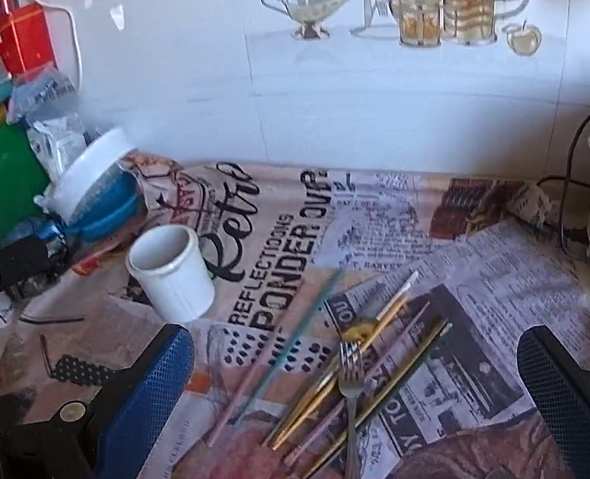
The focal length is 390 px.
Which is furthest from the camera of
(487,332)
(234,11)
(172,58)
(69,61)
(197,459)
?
(69,61)

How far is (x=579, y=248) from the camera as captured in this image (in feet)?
1.426

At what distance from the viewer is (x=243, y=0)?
0.459m

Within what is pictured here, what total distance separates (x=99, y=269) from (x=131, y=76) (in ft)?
1.072

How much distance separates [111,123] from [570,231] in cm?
79.8

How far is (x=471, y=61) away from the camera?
425mm

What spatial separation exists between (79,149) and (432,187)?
22.44 inches

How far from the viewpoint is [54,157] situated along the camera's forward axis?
518 millimetres

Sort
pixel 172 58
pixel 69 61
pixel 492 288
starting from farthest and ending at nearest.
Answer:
pixel 69 61 → pixel 172 58 → pixel 492 288

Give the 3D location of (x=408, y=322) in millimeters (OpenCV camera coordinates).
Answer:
(123, 93, 410)

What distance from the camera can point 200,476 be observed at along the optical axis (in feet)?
1.033

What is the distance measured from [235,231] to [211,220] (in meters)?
0.058

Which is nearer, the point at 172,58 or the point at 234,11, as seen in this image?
the point at 234,11

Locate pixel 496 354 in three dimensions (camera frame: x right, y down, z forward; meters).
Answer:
(0.208, 0.124, 0.354)

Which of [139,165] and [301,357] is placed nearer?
[301,357]

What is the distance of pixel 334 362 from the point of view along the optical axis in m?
0.390

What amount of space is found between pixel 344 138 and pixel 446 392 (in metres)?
0.382

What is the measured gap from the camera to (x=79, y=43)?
56.5cm

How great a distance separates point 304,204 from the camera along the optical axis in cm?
61.3

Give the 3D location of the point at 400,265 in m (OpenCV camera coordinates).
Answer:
(0.134, 0.034, 0.480)

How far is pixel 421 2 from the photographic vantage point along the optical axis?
396mm

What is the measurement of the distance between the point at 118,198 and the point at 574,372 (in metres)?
0.662
